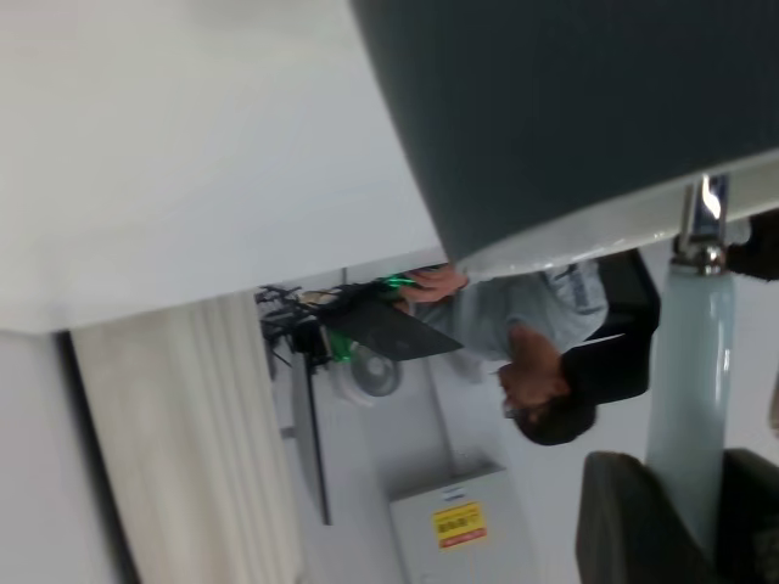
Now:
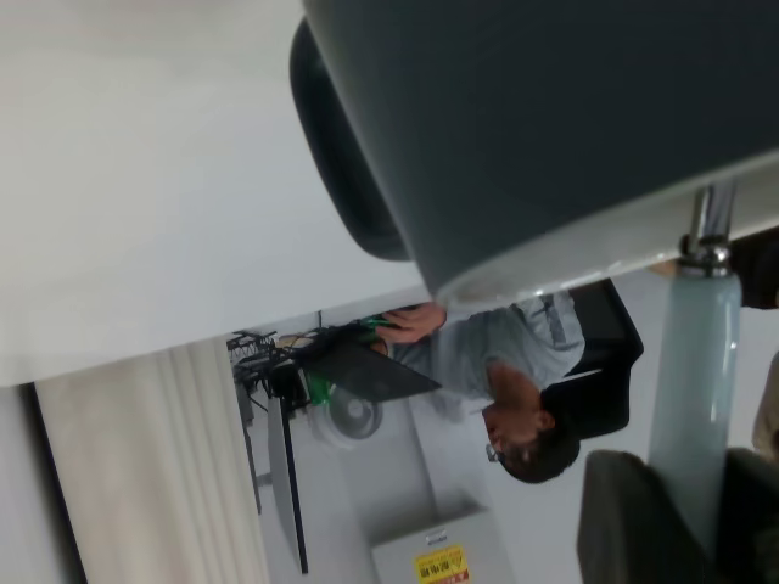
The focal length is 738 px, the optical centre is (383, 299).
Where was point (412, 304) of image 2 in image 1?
[434, 264]
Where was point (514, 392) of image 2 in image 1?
[533, 355]
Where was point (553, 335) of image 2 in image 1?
[576, 298]
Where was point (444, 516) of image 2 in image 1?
[462, 474]
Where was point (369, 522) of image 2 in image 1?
[388, 478]
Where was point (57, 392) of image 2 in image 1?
[93, 339]
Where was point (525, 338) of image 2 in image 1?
[547, 301]
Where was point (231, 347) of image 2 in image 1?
[257, 301]
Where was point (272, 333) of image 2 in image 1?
[296, 289]
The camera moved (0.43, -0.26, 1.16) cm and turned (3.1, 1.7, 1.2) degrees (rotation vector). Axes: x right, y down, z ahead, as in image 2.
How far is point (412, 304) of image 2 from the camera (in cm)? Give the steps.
Match in image 1: (434, 264)
Lens distortion: small
With the camera's turn undone = (434, 264) rotated by (-3.1, -1.7, -1.2) degrees = (412, 303)
Shift in y = 303 − 304 = -1 px, too small to triangulate
Depth ≈ 157.5 cm
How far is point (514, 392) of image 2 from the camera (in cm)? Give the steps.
Match in image 1: (533, 355)
Lens distortion: small
With the camera's turn undone = (533, 355) rotated by (-3.1, -1.7, -1.2) degrees = (513, 392)
Shift in x = 513 − 514 = -1 px, too small to triangulate
Depth ≈ 201.8 cm
